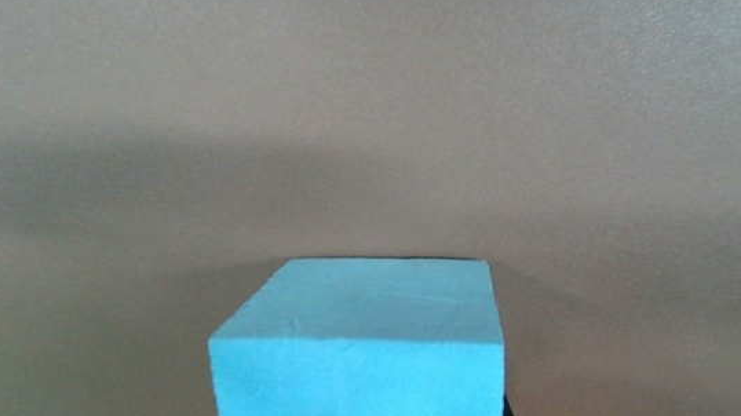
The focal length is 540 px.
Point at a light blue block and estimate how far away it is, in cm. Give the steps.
Position in the image: (360, 367)
Opposite edges: (215, 395), (503, 395)
Apparent size = 503 - 215 = 288 px
Physical size ≈ 6.1 cm
Distance from the camera = focal length · physical size / apparent size = 540 · 6.1 / 288 = 11.4 cm
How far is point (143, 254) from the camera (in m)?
0.177
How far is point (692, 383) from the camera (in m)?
0.173
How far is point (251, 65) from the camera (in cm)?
16.1
